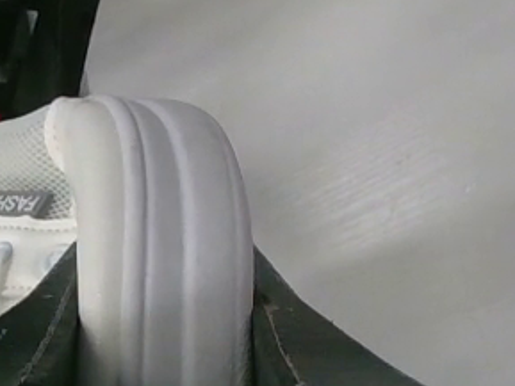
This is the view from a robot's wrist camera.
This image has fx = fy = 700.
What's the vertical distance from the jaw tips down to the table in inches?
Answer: 10.0 inches.
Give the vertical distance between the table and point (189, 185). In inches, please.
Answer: 11.1 inches.
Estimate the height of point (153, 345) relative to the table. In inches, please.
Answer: 11.4 inches.
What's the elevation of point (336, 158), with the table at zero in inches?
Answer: 0.0 inches.
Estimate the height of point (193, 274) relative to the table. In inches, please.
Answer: 11.2 inches.
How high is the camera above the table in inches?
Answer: 14.7 inches.
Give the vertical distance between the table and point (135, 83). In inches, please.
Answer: 0.0 inches.
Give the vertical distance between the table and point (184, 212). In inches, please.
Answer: 11.2 inches.
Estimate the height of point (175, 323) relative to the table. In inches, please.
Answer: 11.3 inches.
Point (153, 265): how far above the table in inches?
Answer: 11.4 inches.
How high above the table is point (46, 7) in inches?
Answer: 7.9 inches.
